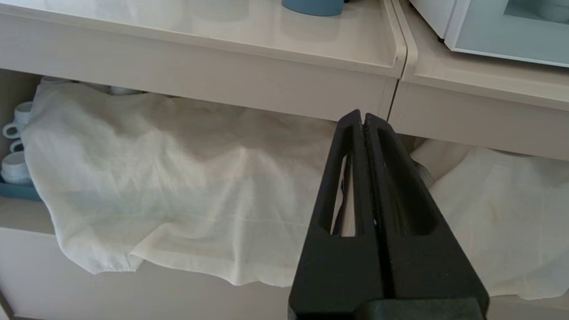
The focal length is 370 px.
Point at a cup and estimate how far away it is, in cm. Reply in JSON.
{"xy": [13, 128], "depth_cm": 85.4}
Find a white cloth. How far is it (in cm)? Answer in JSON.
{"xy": [178, 179], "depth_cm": 78.7}
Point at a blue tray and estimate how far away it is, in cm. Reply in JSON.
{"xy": [8, 190], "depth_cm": 83.2}
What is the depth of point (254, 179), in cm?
77.7
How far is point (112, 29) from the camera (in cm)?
51.4
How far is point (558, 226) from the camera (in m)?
0.790
